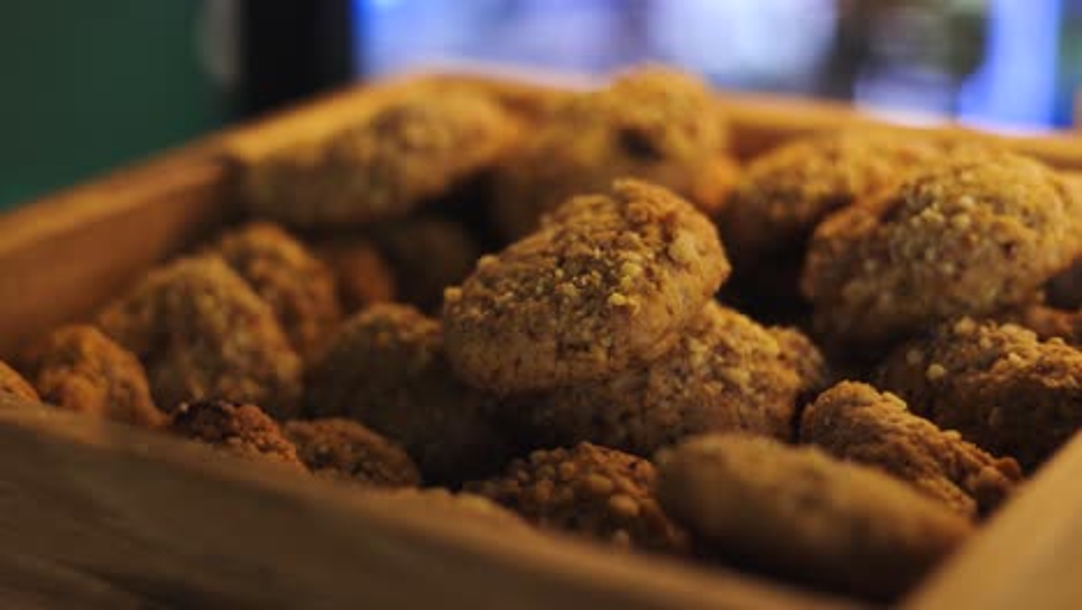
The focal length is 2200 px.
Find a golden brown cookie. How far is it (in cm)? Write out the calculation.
Pixel: (805, 514)
Endpoints: (660, 474), (949, 553)
Size in pixels = √((949 − 660)² + (553 − 474)²) = 300 px
Real size ≈ 6.0 cm
Depth = focal length × real size / size in pixels = 2200 × 6.0 / 300 = 44.0 cm
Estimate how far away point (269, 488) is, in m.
0.46
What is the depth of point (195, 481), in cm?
46.5
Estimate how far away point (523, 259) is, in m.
0.57
